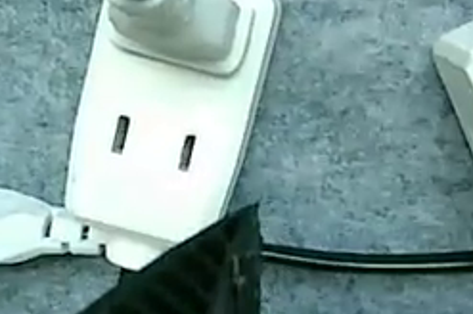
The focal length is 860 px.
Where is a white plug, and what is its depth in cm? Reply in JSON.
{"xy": [180, 56], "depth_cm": 13.7}
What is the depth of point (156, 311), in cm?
10.7
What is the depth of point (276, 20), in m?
0.157
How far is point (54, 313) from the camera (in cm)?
18.8
